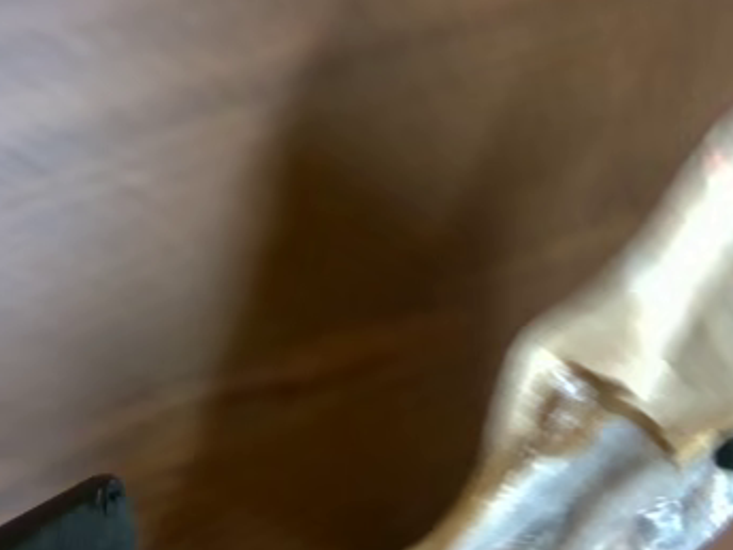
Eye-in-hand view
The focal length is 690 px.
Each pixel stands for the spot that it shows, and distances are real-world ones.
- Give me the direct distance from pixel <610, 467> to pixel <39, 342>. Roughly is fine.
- ~13 centimetres
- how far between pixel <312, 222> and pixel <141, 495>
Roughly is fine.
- ~8 centimetres
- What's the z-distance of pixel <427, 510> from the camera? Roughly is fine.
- ~24 centimetres
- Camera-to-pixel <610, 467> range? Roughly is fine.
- ~16 centimetres
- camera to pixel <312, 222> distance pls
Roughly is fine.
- ~20 centimetres
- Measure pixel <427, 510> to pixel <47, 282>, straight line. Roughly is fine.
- ~14 centimetres
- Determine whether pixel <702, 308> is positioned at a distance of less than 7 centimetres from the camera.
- no
